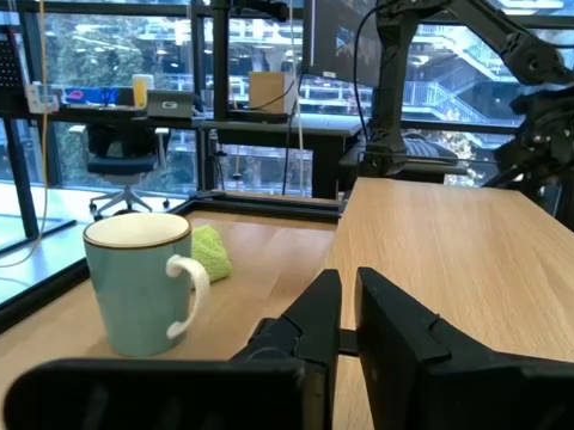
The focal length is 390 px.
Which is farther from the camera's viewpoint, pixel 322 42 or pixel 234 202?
pixel 322 42

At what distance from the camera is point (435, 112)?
3178 millimetres

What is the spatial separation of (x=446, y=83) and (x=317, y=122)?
2.382 metres

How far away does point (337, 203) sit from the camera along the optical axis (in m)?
0.859

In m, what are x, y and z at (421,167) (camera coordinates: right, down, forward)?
(0.385, -0.135, 1.081)

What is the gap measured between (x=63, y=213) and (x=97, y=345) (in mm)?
3464

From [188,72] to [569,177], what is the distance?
3428mm

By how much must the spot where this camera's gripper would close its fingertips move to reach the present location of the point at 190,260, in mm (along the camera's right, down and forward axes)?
(-104, 22, 250)

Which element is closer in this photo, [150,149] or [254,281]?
[254,281]

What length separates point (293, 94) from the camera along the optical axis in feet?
4.083

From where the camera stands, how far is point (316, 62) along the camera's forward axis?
3.272 ft

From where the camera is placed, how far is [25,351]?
1.248 feet

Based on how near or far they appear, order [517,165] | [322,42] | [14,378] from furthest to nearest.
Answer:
[322,42]
[517,165]
[14,378]

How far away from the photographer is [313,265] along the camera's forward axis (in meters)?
0.587

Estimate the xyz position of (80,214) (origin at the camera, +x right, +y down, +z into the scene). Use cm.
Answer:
(-174.3, -0.4, 339.5)

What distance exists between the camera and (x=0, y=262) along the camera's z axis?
8.127 ft

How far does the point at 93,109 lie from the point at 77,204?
1987 mm

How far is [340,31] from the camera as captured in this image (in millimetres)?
1053

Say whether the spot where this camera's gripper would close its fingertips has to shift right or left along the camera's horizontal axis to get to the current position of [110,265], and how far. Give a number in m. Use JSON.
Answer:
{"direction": "left", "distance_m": 0.170}

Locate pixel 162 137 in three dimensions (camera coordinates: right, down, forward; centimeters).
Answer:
(-97.6, -60.7, 312.1)

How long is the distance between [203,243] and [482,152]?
3.270 meters

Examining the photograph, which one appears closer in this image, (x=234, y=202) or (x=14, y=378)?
(x=14, y=378)

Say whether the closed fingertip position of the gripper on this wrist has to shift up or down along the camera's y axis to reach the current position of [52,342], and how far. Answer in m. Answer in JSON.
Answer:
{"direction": "down", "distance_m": 0.106}

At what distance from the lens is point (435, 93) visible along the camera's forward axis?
10.280 feet

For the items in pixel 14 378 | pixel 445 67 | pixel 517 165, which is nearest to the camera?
pixel 14 378

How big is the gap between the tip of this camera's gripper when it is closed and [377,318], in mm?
30

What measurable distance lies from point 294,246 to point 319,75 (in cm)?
55.1
